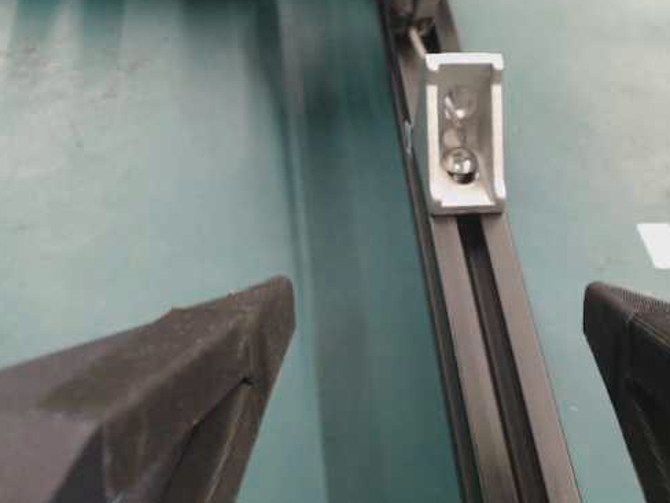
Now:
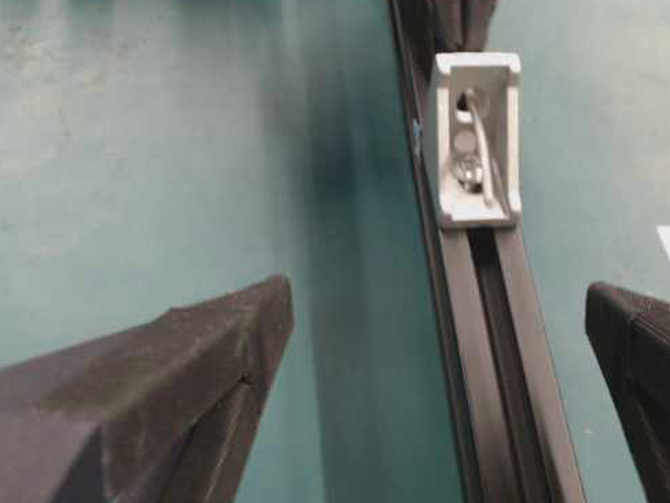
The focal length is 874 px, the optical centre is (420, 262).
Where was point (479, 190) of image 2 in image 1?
[467, 180]
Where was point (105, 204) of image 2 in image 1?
[114, 206]
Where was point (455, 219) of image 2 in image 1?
[444, 205]
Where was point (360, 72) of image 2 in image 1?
[355, 86]
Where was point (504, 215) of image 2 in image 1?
[491, 202]
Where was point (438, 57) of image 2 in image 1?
[427, 57]
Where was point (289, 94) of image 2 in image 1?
[287, 106]
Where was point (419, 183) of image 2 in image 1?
[411, 181]
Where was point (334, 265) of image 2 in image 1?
[331, 260]
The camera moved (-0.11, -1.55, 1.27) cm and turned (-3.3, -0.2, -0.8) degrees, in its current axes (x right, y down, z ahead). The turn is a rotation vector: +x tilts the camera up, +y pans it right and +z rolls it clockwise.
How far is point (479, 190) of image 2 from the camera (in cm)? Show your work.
Same point in image 1: (467, 180)
Lens distortion: small
Without the rotation = (467, 180) rotated by (3.3, 0.2, 0.8) degrees = (472, 130)
Parallax in y = 130 - 190 = -60 px
Pixels from centre = 130 - 262 = -132 px
Depth = (focal length * move down - pixels from centre * move ahead) / parallax = (874 * (-1.55) - (-132) * 1.27) / (-60) = (-1354.7 - (-167.64)) / (-60) = -1187.06 / (-60) = 19.8 cm
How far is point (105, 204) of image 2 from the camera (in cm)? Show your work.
Same point in image 1: (114, 206)
Lens distortion: small
Without the rotation = (114, 206) rotated by (3.3, 0.2, 0.8) degrees = (117, 151)
Parallax in y = 151 - 204 = -53 px
Pixels from centre = 151 - 262 = -111 px
Depth = (focal length * move down - pixels from centre * move ahead) / parallax = (874 * (-1.55) - (-111) * 1.27) / (-53) = (-1354.7 - (-140.97)) / (-53) = -1213.73 / (-53) = 22.9 cm
